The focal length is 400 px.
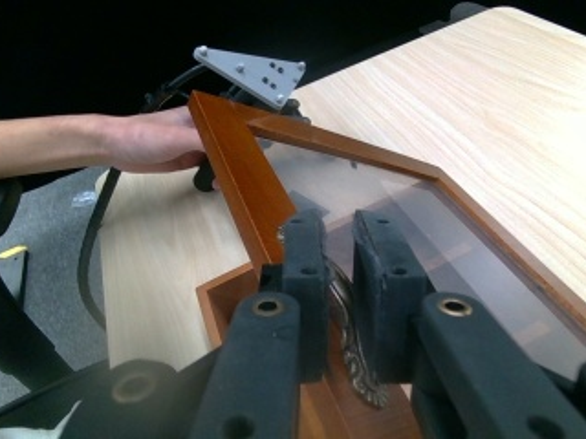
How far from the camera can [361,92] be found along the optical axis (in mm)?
486

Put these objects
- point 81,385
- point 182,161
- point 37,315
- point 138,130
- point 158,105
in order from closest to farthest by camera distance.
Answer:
point 138,130 < point 158,105 < point 182,161 < point 81,385 < point 37,315

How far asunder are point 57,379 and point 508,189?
57.1 cm

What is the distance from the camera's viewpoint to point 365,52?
1.295 m

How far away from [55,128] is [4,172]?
61mm

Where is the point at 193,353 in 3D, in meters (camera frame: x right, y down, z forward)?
(-0.077, 0.104, 0.309)

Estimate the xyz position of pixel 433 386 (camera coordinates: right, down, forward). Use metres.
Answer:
(0.025, 0.030, 0.071)

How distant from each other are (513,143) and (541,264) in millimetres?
150

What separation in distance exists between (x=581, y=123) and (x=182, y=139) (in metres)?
0.374

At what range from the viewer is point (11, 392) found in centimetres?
109.0

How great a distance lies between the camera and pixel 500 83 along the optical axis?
0.442 meters

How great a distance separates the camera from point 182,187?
1.448 ft

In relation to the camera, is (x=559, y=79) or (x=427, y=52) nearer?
(x=559, y=79)

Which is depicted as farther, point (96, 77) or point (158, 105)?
point (96, 77)

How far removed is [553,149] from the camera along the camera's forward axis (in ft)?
1.190

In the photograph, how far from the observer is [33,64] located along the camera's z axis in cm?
82.3

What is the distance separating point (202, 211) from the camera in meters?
0.410

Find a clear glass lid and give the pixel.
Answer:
[427,227]
